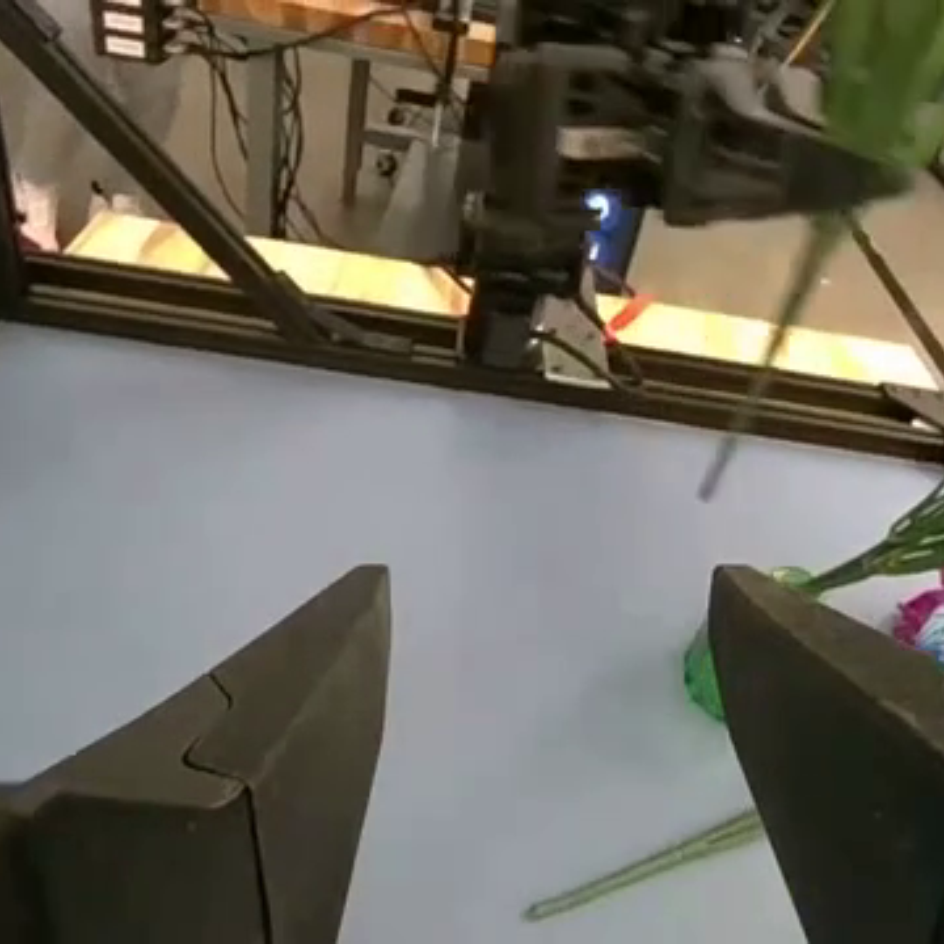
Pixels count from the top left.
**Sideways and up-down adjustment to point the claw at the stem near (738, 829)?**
You'd go 10.3 cm right and 24.2 cm down.

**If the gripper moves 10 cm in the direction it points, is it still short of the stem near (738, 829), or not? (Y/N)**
Y

